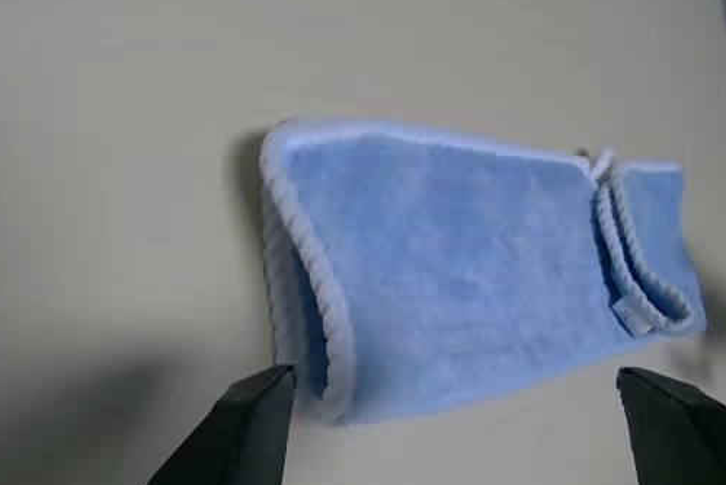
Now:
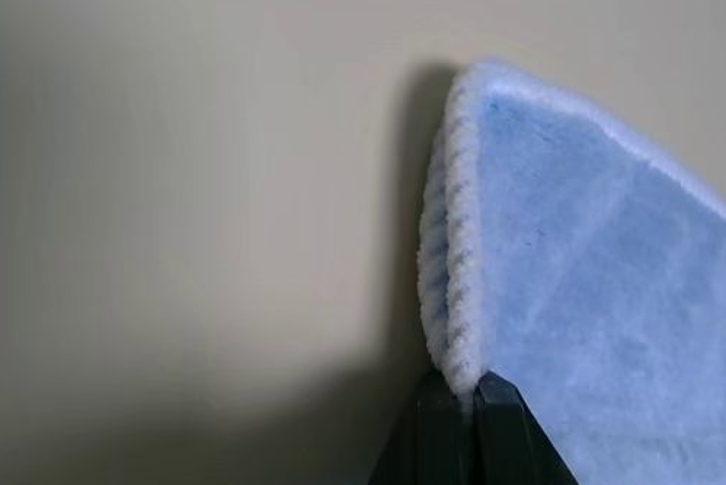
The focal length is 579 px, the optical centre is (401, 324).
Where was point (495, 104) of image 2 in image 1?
[295, 155]
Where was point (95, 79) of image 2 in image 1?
[10, 233]
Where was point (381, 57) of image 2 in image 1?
[208, 137]
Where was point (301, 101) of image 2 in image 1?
[157, 192]
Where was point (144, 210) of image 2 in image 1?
[71, 306]
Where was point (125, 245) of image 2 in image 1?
[66, 332]
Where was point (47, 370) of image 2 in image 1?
[42, 426]
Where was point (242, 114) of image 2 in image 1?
[117, 218]
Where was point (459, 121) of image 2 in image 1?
[273, 179]
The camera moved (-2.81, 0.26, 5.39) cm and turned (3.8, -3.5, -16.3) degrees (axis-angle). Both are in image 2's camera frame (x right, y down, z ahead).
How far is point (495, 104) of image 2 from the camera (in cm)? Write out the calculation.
In image 1: (295, 155)
Lens distortion: small
Corrected for the turn = (295, 155) rotated by (-3.8, 3.5, 16.3) degrees = (377, 179)
Shift in x = 377 − 495 = -118 px
Pixels from centre = 377 − 401 = -24 px
Depth = (focal length × move right − pixels from centre × move ahead) / shift = (579 × (-2.81) − (-24) × 5.39) / (-118) = (-1626.99 − (-129.36)) / (-118) = -1497.63 / (-118) = 12.7 cm
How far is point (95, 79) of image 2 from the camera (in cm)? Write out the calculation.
In image 1: (10, 233)
Lens distortion: small
Corrected for the turn = (10, 233) rotated by (-3.8, 3.5, 16.3) degrees = (97, 178)
Shift in y = 178 − 79 = 99 px
Pixels from centre = 178 − 324 = -146 px
Depth = (focal length × move down − pixels from centre × move ahead) / shift = (579 × 0.26 − (-146) × 5.39) / 99 = (150.54 − (-786.94)) / 99 = 937.48 / 99 = 9.5 cm
